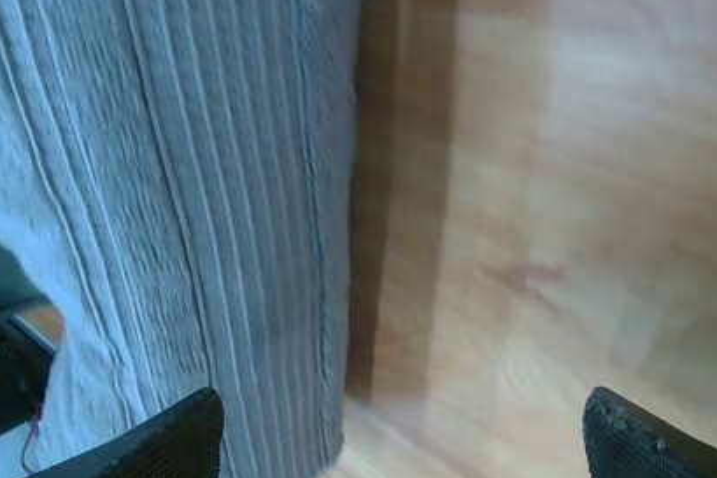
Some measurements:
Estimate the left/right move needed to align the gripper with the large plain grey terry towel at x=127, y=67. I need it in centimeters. That's 5.3 cm to the left.
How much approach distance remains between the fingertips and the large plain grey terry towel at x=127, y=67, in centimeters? 3.8 cm along the approach axis.
